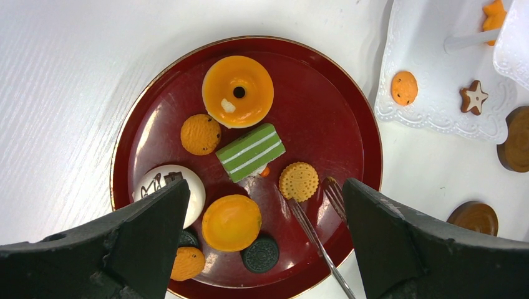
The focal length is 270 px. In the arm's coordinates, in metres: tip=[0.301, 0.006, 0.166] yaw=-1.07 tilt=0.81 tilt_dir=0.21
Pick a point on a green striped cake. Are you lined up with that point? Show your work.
Green striped cake: pixel (245, 156)
Spot straight below the gripper: (230, 155)
Gap right in the picture ≈ 0.015 m
Gap up in the picture ≈ -0.001 m
Picture right, in the arm's axes = (cos(yaw), sin(yaw)) = (cos(-1.07), sin(-1.07)) = (0.480, -0.877)
Picture up, in the arm's axes = (-sin(yaw), cos(yaw)) = (0.877, 0.480)
Move = gap right × picture right + gap up × picture up = 0.015 × (0.480, -0.877) + (-0.001) × (0.877, 0.480) = (0.006, -0.014) m
Goal = tip + move = (0.301, 0.006) + (0.006, -0.014) = (0.307, -0.008) m
Distance to move = √(0.006² + (-0.014)²) = 0.015 m
Lined up (within 0.02 m)? 0.015 < 0.02, so yes
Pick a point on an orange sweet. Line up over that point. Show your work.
Orange sweet: pixel (237, 86)
Spot straight below the gripper: (230, 155)
Gap right in the picture ≈ 0.008 m
Gap up in the picture ≈ 0.067 m
Picture right, in the arm's axes = (cos(yaw), sin(yaw)) = (cos(-1.07), sin(-1.07)) = (0.480, -0.877)
Picture up, in the arm's axes = (-sin(yaw), cos(yaw)) = (0.877, 0.480)
Move = gap right × picture right + gap up × picture up = 0.008 × (0.480, -0.877) + 0.067 × (0.877, 0.480) = (0.063, 0.025) m
Goal = tip + move = (0.301, 0.006) + (0.063, 0.025) = (0.364, 0.031) m
Distance to move = √(0.063² + 0.025²) = 0.068 m
Lined up before the move (within 0.02 m)? 0.068 ≥ 0.02, so no
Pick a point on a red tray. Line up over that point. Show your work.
Red tray: pixel (320, 115)
Spot straight below the gripper: (230, 155)
Gap right in the picture ≈ 0.113 m
Gap up in the picture ≈ 0.040 m
Picture right, in the arm's axes = (cos(yaw), sin(yaw)) = (cos(-1.07), sin(-1.07)) = (0.480, -0.877)
Picture up, in the arm's axes = (-sin(yaw), cos(yaw)) = (0.877, 0.480)
Move = gap right × picture right + gap up × picture up = 0.113 × (0.480, -0.877) + 0.040 × (0.877, 0.480) = (0.089, -0.080) m
Goal = tip + move = (0.301, 0.006) + (0.089, -0.080) = (0.390, -0.074) m
Distance to move = √(0.089² + (-0.080)²) = 0.120 m
Lined up before the move (within 0.02 m)? 0.120 ≥ 0.02, so no
